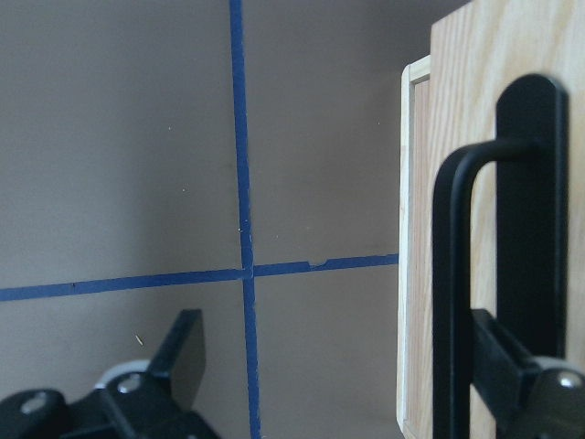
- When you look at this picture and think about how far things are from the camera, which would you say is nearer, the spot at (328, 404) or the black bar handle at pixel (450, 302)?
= black bar handle at pixel (450, 302)
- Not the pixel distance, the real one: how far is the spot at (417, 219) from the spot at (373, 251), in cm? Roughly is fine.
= 5
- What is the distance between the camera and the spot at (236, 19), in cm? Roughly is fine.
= 33
